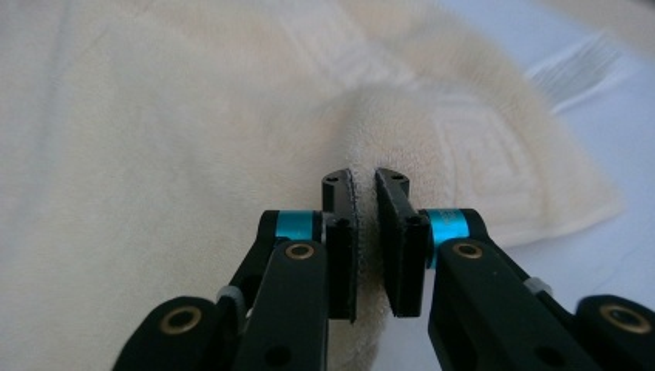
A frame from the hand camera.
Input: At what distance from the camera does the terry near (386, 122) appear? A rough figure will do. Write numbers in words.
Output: one hundred fifty-six millimetres
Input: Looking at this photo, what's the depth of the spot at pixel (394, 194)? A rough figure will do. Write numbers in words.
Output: ninety-five millimetres
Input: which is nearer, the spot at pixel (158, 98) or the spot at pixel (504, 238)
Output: the spot at pixel (504, 238)
